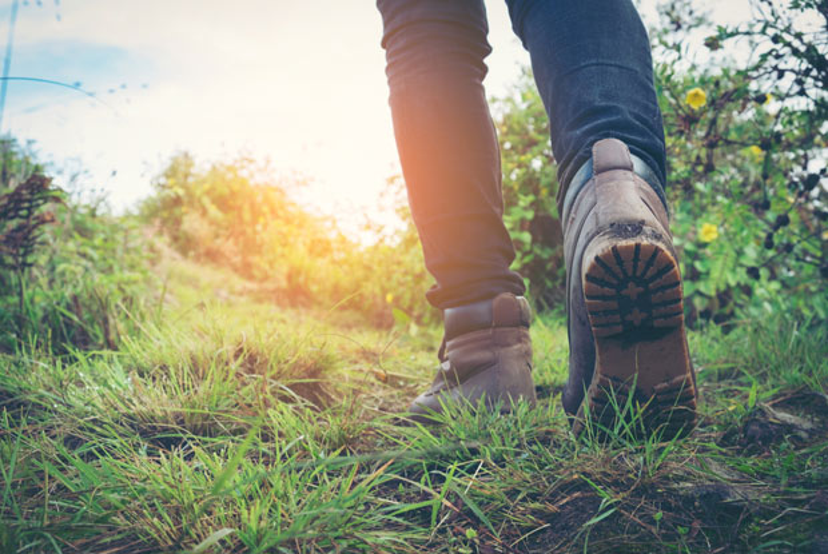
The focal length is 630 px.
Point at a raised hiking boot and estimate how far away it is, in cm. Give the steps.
Position in the image: (623, 299)
Opposite edges: (606, 139), (639, 430)
Size in the image = sqrt((639 - 606)^2 + (430 - 139)^2) = 293 px
True size ≈ 25.0 cm
Distance from the camera = focal length * true size / size in the image = 630 * 25.0 / 293 = 53.8 cm
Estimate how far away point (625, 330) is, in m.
0.522
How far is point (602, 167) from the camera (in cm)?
56.4
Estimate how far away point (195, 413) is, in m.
0.679
